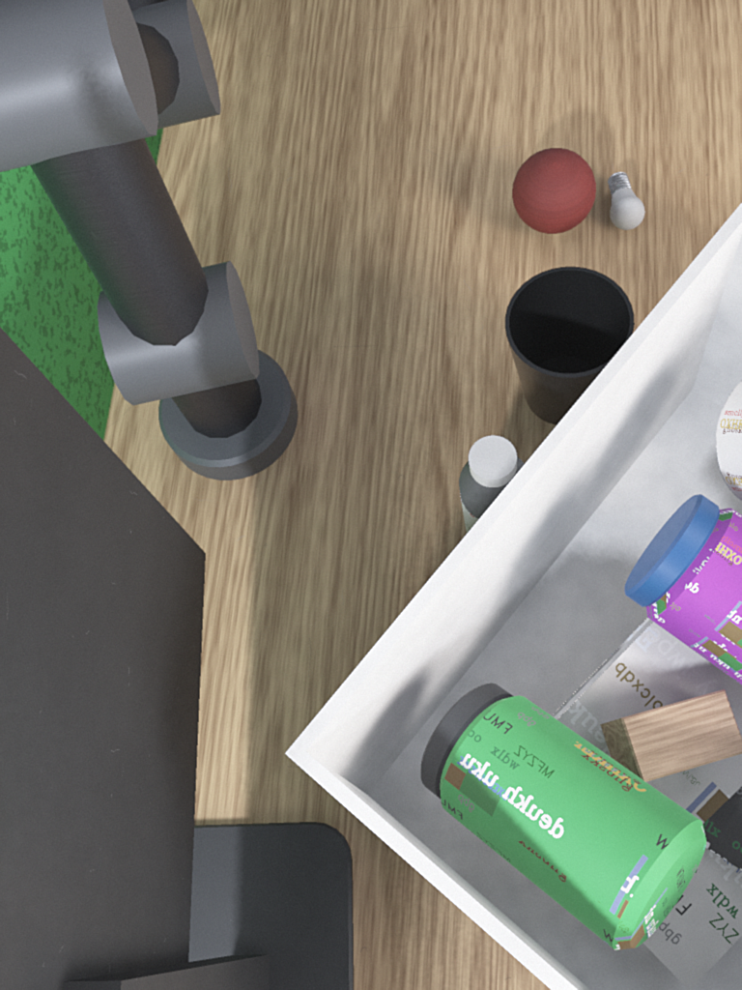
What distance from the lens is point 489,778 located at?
547 mm

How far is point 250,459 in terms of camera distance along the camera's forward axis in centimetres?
79.5

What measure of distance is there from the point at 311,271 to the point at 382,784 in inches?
16.79

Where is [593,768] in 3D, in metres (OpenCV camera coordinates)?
(0.115, 0.141, 0.539)

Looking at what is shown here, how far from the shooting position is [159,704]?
1.918ft

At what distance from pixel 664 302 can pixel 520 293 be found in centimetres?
16.4

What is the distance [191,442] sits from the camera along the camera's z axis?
0.802 meters

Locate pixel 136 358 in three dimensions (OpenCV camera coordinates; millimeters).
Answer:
(-152, -89, 680)

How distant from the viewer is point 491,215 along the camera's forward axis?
2.890 feet

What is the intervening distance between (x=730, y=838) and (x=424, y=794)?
200 mm

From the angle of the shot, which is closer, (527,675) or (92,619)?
(92,619)

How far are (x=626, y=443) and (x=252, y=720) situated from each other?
1.076ft

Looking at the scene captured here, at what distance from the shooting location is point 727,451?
0.605 m

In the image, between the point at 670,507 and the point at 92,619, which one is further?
the point at 670,507

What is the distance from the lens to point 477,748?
1.822 feet

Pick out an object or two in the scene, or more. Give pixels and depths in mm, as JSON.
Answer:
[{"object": "block", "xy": [674, 737], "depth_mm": 583}, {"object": "ball", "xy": [554, 190], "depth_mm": 810}]

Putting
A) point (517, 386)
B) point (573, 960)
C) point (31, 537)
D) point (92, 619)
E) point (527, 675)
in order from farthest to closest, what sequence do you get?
point (517, 386) → point (527, 675) → point (573, 960) → point (92, 619) → point (31, 537)

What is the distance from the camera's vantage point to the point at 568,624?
2.436 ft
